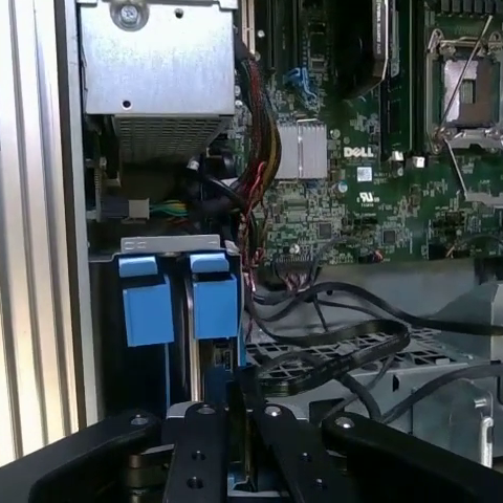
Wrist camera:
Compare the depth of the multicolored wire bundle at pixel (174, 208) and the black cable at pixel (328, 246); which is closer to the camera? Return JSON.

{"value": "multicolored wire bundle"}

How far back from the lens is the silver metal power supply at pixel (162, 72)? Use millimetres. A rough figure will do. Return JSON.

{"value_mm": 168}

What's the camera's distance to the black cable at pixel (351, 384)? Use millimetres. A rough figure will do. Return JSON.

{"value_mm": 266}

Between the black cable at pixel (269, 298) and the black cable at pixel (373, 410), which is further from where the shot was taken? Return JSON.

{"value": "black cable at pixel (269, 298)"}

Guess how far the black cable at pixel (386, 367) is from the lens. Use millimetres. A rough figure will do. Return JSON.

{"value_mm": 268}

